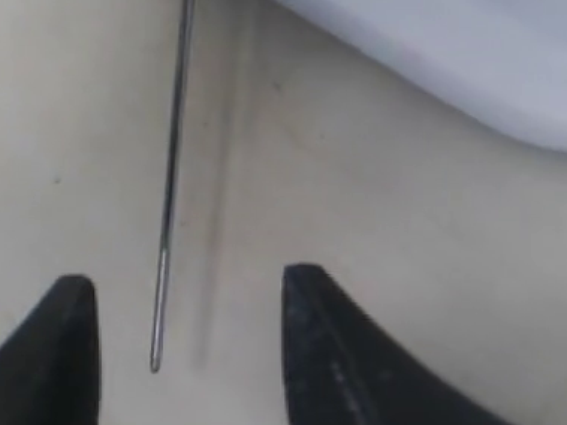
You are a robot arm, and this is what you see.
Judging by the wrist camera, the tool tip reaches alignment with the metal skewer by moving up.
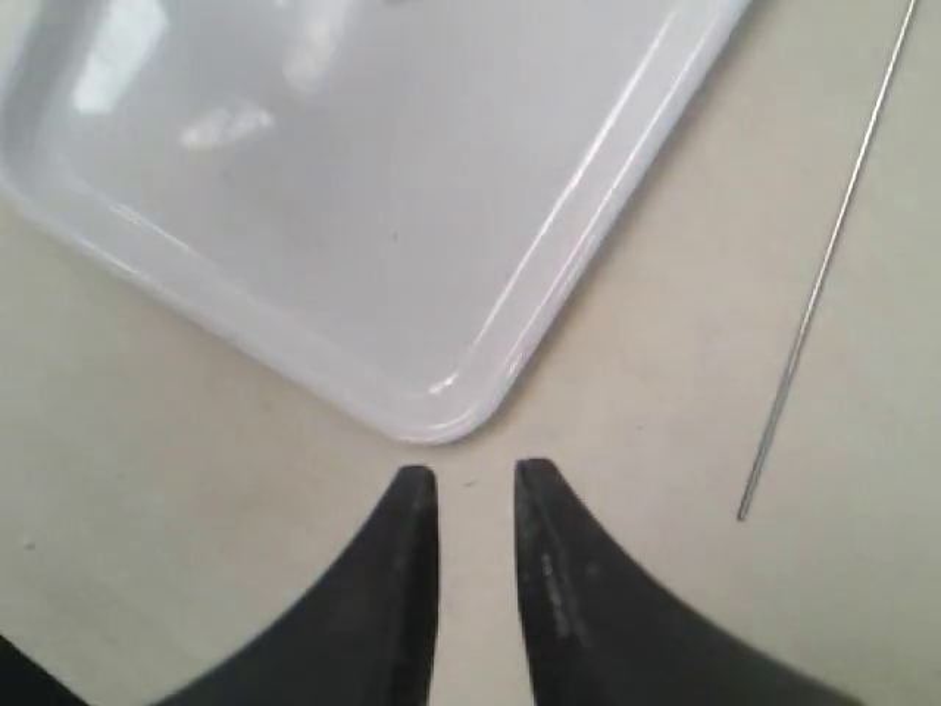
Judging by the wrist camera, the tool tip reaches alignment with the tray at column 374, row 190 by moving up.
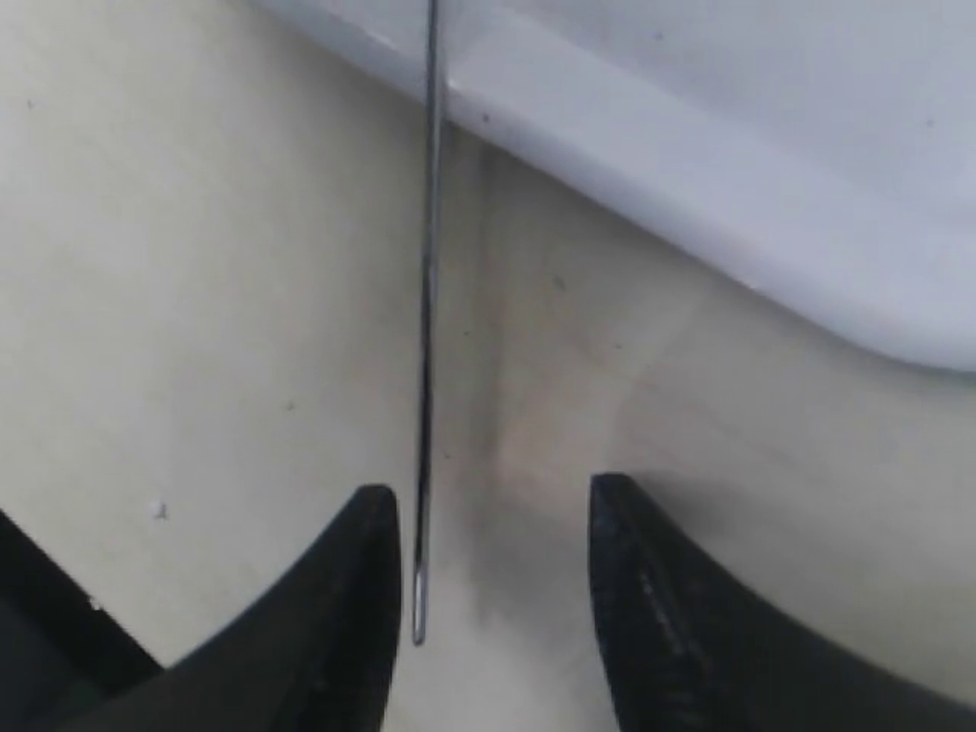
Judging by the wrist camera, the tool tip reaches alignment with the metal skewer by moving up.
